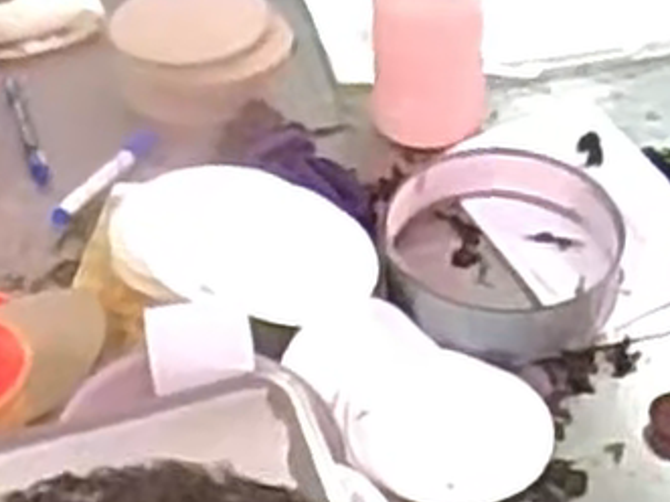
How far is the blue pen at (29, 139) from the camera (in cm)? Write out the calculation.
Opposite edges: (6, 76), (46, 188)
Physical size across the view ≈ 10.3 cm
Size in pixels = √((46 - 6)² + (188 - 76)²) = 119 px
Focal length ≈ 1480 px
Distance = focal length · physical size / size in pixels = 1480 · 10.3 / 119 = 128.1 cm
